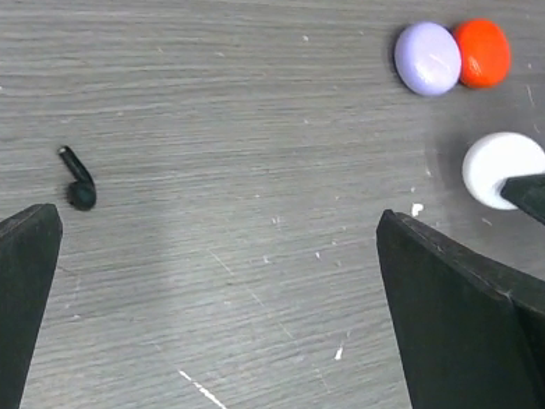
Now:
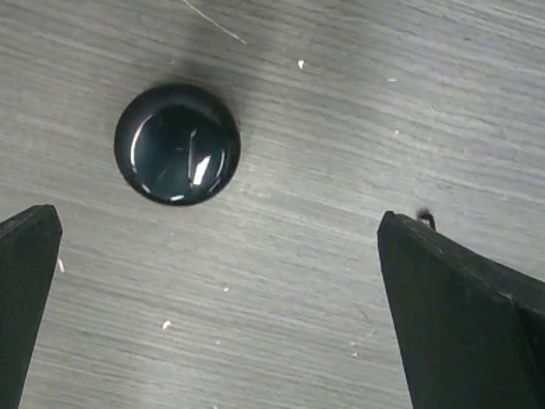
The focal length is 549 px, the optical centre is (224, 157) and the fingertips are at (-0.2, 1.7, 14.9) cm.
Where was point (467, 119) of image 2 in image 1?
[53, 60]
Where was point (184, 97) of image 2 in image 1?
out of view
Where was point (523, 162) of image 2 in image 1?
[117, 81]
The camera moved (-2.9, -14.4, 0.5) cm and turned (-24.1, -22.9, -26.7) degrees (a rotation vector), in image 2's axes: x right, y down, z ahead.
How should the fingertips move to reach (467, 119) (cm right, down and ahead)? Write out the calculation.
Same point in image 1: (53, 60)
Lens distortion: small
With the camera's turn undone = (53, 60) rotated by (24.1, 22.9, 26.7) degrees = (396, -232)
Disparity in y = -232 − 119 = -351 px
Pixels from centre = -232 − 157 = -389 px
Depth = (focal length × move down − pixels from centre × move ahead) ÷ disparity = (549 × (-14.4) − (-389) × 0.5) ÷ (-351) = (-7905.6 − (-194.5)) ÷ (-351) = -7711.1 ÷ (-351) = 22.0 cm
Right of the camera = (x − centre x) × depth ÷ focal length = (467 − 224) × 22.0 ÷ 549 = 9.7 cm
Down from the camera = (y − centre y) × depth ÷ focal length = (119 − 157) × 22.0 ÷ 549 = -1.5 cm
From the fingertips = (right, down, depth) − fingertips = (9.7, -1.5, 22.0) − (-0.2, 1.7, 14.9) = (9.9, -3.2, 7.1) cm
Is that point where the fingertips would close? no
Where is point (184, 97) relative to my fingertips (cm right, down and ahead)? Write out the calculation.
Same point in image 1: out of view, so can't triangulate
Estimated depth ≈ 20.1 cm
Right of the camera = (x − centre x) × depth ÷ focal length = (184 − 224) × 20.1 ÷ 549 = -1.5 cm
Down from the camera = (y − centre y) × depth ÷ focal length = (97 − 157) × 20.1 ÷ 549 = -2.2 cm
From the fingertips = (right, down, depth) − fingertips = (-1.5, -2.2, 20.1) − (-0.2, 1.7, 14.9) = (-1.3, -3.9, 5.2) cm
Is that point where the fingertips would close? no
